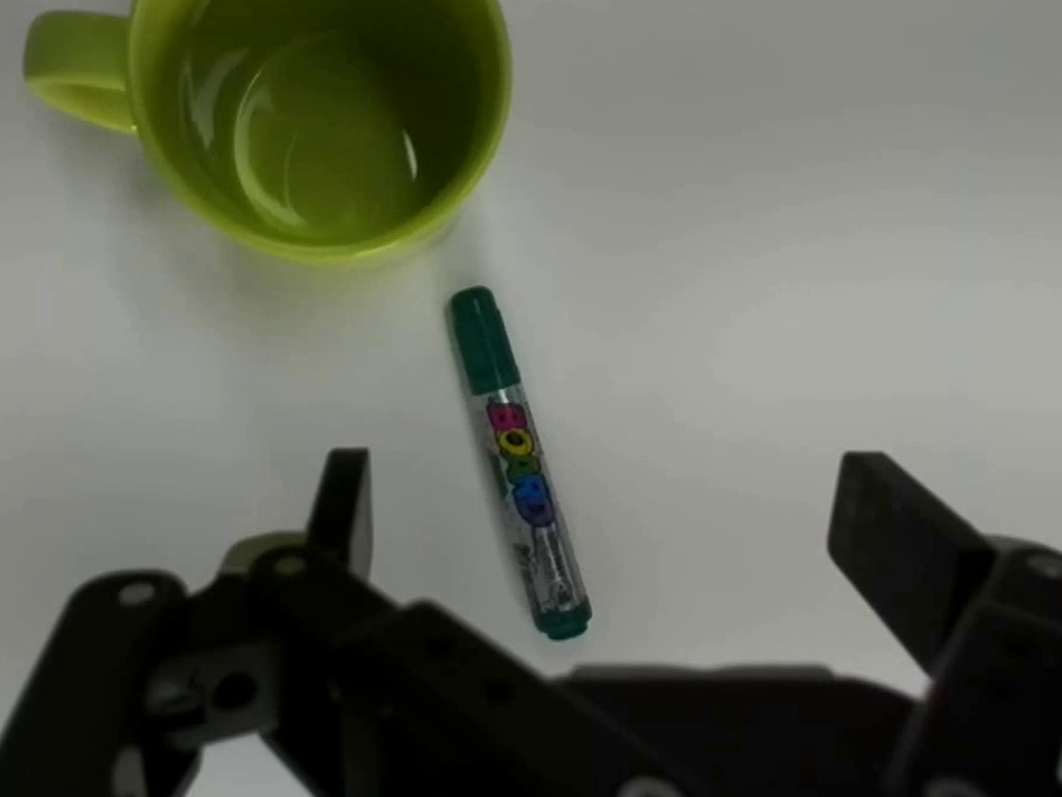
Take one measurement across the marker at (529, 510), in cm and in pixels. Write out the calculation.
Actual span ≈ 12.0 cm
Endpoints: (462, 289), (569, 639)
Span in pixels = √((569 - 462)² + (639 - 289)²) = 366 px
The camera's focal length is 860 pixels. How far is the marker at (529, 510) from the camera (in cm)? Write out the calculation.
Depth = focal length × actual span / span in pixels = 860 × 12.0 / 366 = 28.2 cm
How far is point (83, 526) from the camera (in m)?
0.292
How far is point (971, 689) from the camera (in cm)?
8.5
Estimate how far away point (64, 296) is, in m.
0.287
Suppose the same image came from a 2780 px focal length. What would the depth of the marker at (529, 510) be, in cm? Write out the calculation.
Depth = focal length × actual span / span in pixels = 2780 × 12.0 / 366 = 91.1 cm
